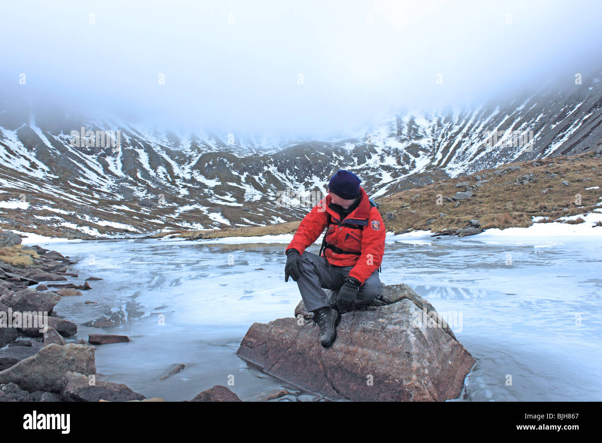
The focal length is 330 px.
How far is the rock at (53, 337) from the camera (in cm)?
478.9
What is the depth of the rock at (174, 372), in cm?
425.0
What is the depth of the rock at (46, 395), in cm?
320.3
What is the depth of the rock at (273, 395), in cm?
352.1
